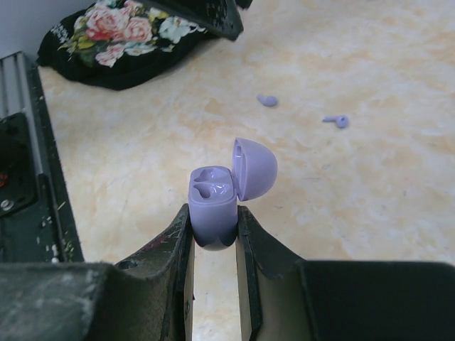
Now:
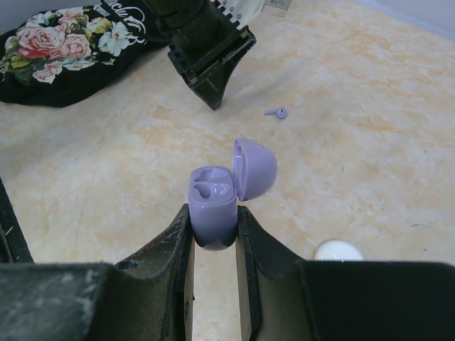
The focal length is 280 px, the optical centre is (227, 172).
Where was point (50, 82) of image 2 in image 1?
[111, 65]
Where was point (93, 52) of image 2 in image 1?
[153, 37]
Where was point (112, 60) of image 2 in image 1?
[171, 46]
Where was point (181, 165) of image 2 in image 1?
[228, 164]
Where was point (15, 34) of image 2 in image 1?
[84, 14]
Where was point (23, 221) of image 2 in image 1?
[73, 199]
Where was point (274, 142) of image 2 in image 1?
[330, 153]
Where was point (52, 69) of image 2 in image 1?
[113, 53]
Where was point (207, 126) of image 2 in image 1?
[259, 127]
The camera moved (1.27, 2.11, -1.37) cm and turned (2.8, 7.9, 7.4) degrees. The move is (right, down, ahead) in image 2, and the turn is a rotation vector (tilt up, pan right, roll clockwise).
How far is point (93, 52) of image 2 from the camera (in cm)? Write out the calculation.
In image 1: (153, 37)
Lens distortion: small
Corrected for the turn = (153, 37) rotated by (-2.8, -7.9, -7.4) degrees = (95, 60)
Parallax in y = 60 - 52 = 8 px, too small to triangulate
Depth ≈ 50.1 cm
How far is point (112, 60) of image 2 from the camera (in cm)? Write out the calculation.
In image 1: (171, 46)
Lens distortion: small
Corrected for the turn = (171, 46) rotated by (-2.8, -7.9, -7.4) degrees = (116, 68)
Parallax in y = 68 - 60 = 8 px, too small to triangulate
Depth ≈ 49.3 cm
